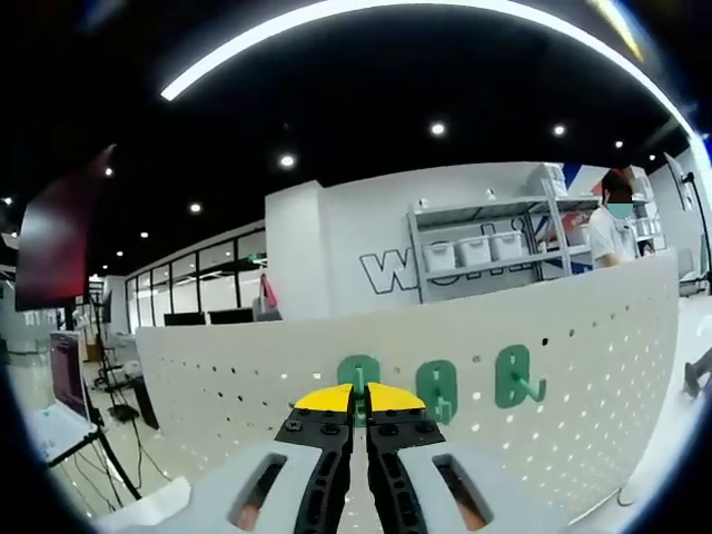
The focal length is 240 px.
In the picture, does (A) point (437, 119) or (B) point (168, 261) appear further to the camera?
(B) point (168, 261)

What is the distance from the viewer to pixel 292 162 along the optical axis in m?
2.194

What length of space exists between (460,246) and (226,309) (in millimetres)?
3364

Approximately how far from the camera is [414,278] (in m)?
2.497

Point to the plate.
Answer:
(590,356)

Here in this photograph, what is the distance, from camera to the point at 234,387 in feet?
0.525

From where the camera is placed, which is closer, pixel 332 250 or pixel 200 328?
pixel 200 328

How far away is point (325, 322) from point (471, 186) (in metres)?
2.916

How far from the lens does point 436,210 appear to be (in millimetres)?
1944

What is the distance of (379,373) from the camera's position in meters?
0.134

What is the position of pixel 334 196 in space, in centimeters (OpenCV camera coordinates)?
(-31.4, -97.6, 279.4)

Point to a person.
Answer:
(609, 228)

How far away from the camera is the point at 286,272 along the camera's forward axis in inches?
99.53

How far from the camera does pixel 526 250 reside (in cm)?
225.7

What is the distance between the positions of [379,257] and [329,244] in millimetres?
600

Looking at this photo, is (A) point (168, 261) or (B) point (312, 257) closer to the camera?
(B) point (312, 257)

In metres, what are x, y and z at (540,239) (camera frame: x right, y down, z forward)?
(2.122, -0.417, 2.153)

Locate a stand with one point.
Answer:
(109, 451)

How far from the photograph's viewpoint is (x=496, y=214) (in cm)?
214.9

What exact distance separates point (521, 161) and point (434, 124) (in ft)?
5.284
